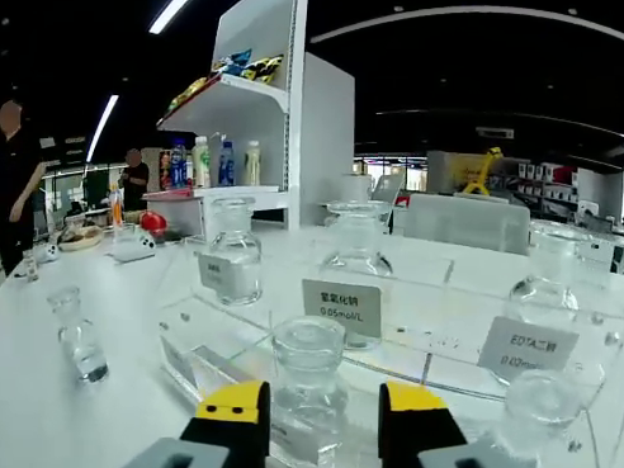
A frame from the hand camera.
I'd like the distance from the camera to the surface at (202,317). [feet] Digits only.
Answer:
0.7
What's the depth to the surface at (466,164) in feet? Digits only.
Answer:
15.4
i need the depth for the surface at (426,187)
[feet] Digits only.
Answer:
16.3
